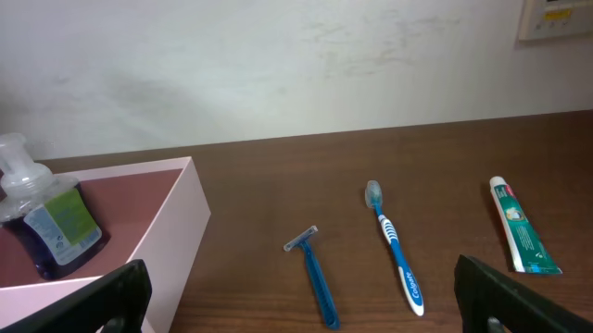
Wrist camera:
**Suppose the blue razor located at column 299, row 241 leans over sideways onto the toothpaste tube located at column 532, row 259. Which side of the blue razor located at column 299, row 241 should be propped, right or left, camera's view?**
right

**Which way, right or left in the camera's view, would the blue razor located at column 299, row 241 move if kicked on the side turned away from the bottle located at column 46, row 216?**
left

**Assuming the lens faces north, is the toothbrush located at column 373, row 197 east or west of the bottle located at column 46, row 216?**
east

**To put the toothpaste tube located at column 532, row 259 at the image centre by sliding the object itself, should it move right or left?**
left

